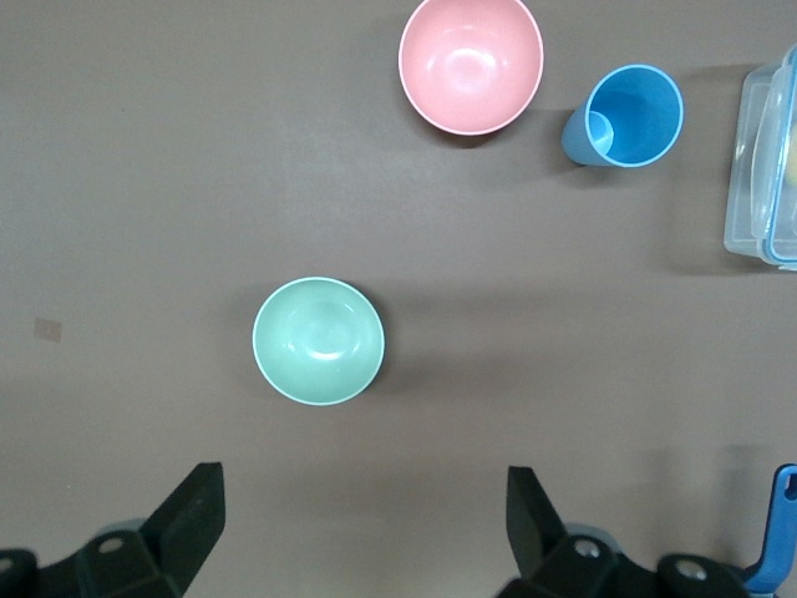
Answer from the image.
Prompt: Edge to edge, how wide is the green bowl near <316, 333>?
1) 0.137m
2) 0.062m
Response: 1

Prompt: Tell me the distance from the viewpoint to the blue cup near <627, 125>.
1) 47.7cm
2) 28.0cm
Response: 1

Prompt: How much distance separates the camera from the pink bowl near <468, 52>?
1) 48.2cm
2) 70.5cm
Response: 1

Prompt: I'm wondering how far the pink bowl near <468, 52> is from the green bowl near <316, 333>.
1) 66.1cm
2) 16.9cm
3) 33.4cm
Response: 3

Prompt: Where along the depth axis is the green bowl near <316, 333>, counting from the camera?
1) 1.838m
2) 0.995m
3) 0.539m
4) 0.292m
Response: 3

